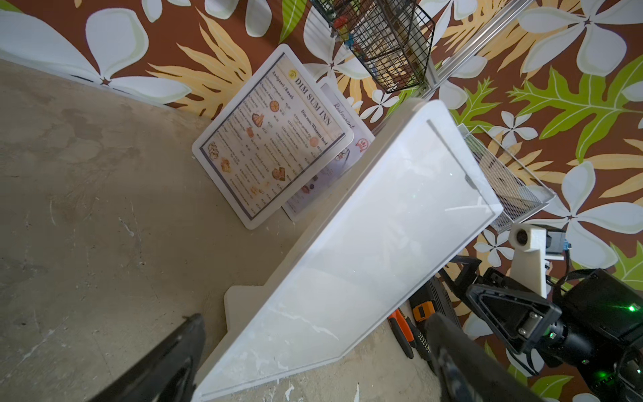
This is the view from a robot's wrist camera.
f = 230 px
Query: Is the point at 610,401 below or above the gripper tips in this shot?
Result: below
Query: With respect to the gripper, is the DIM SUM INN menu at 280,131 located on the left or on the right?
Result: left
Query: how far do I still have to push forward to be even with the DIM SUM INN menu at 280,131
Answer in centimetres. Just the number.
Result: 28.2
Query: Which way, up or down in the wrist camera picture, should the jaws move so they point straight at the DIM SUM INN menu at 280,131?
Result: up
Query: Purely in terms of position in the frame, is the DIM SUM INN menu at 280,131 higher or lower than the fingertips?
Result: higher
